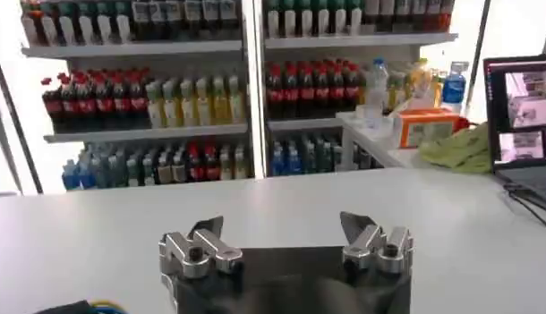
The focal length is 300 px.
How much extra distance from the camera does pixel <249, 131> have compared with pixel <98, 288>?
38.3 in.
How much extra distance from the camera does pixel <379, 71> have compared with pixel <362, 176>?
11.5 in.
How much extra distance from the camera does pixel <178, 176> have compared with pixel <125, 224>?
35.3 in.
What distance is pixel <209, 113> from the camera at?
52.4 in.
